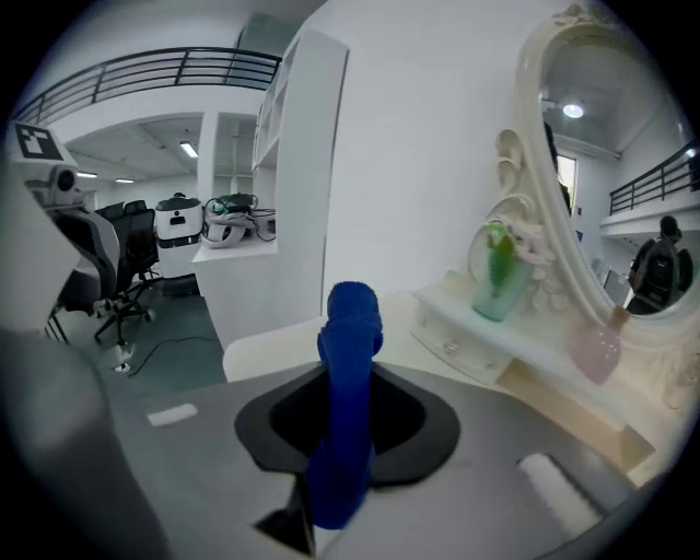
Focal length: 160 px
**Please tell me the depth of the cloth near column 350, row 327 as seen from the camera.**
0.095 meters

**Which is closer: pixel column 245, row 299, pixel column 357, row 385?**
pixel column 357, row 385

**Which is closer to the camera if you compare pixel column 439, row 296 and pixel column 429, row 142?**
pixel column 439, row 296

**How far does the camera sit from pixel column 440, row 150?**
0.312 meters

**How far are pixel column 357, row 385 and the cloth near column 350, row 327 from each other?**
0.032 meters

**What is the depth value of pixel column 445, row 142?**
0.295 meters

